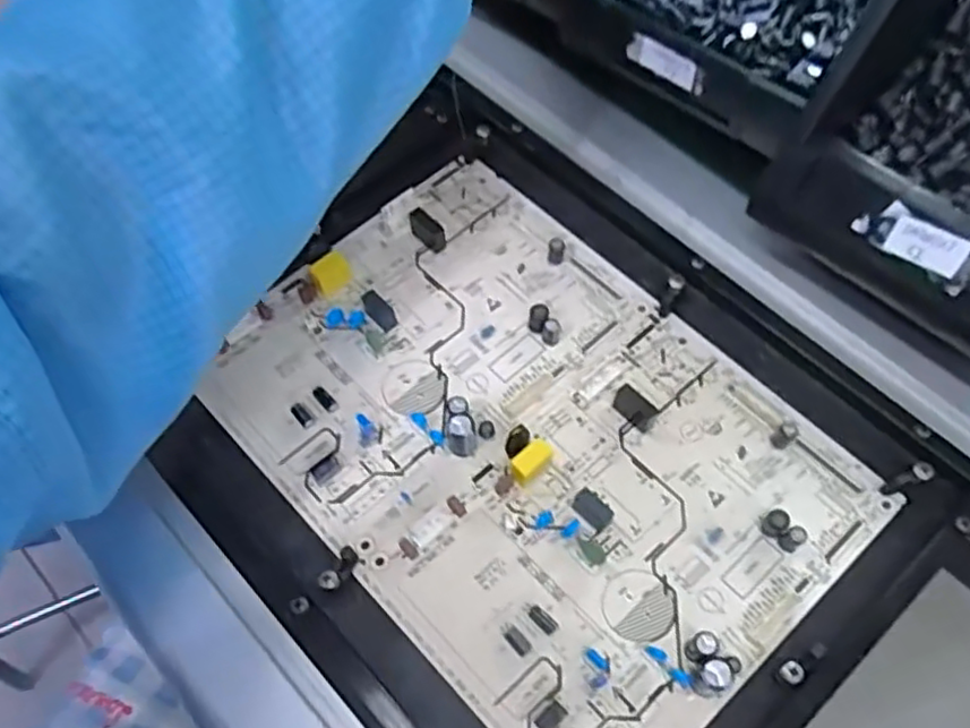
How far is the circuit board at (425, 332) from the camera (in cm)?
35.7
